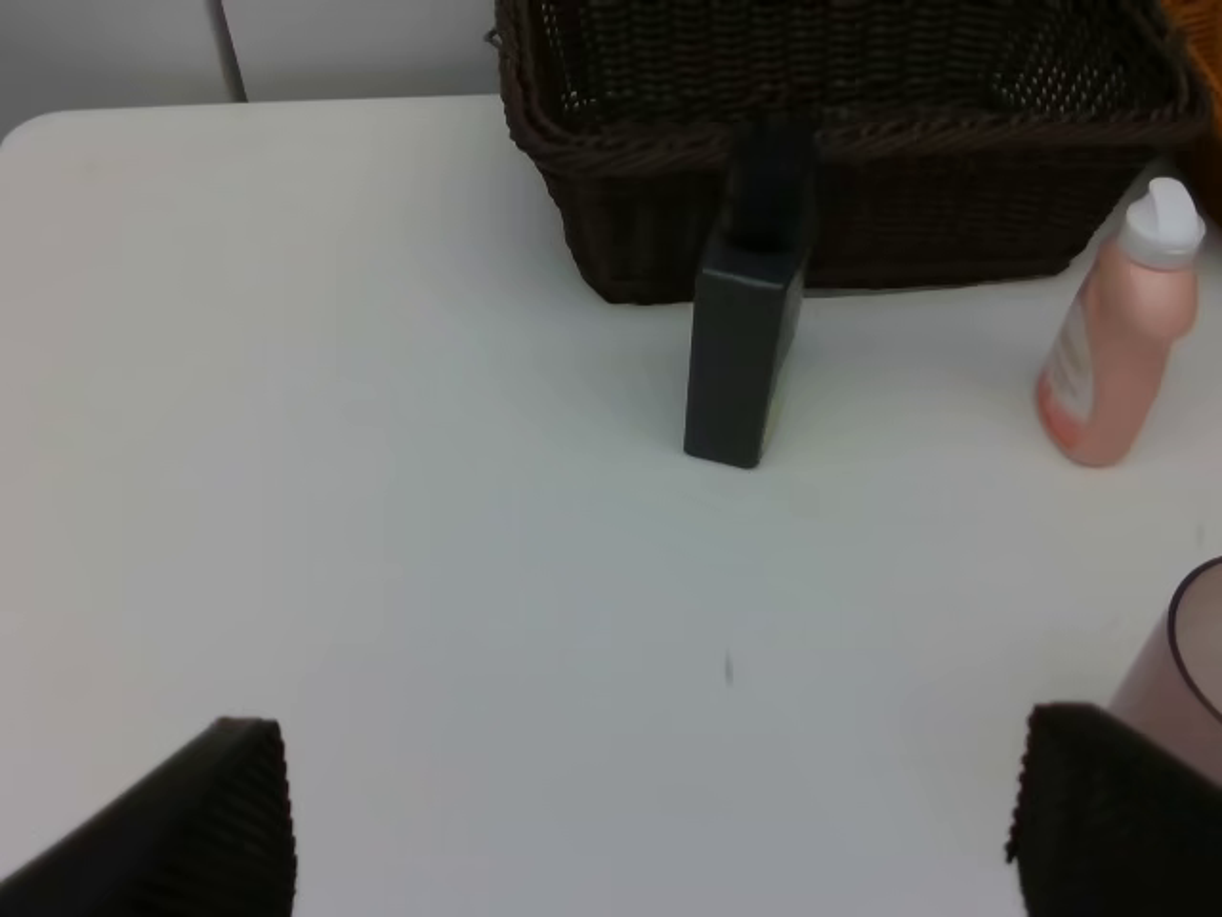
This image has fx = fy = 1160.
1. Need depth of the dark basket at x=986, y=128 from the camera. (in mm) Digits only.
470
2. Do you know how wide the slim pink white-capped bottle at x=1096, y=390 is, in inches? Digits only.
1.6
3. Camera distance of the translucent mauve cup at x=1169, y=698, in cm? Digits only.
32.9
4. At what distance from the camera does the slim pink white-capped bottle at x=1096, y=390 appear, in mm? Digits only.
461
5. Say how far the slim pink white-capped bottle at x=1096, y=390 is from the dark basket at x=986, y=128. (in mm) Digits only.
113
